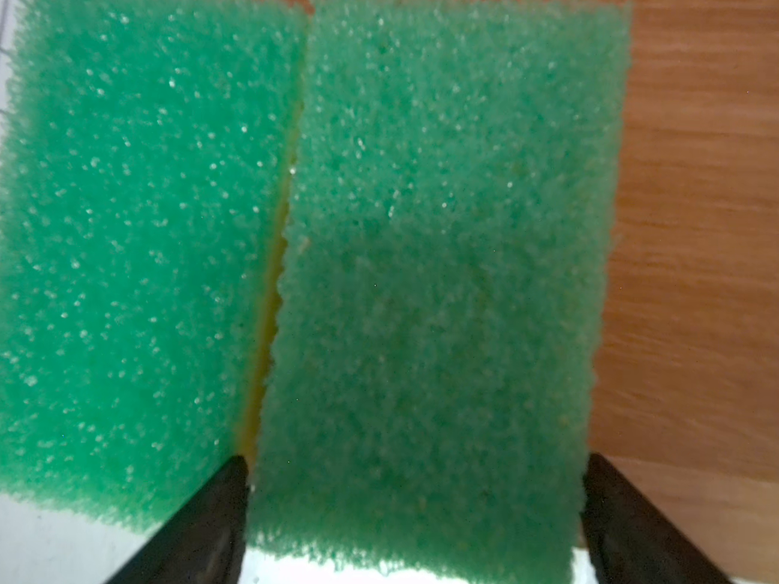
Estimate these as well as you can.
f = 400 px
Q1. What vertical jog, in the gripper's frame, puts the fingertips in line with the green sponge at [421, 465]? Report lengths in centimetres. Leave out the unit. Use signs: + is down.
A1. -1.4

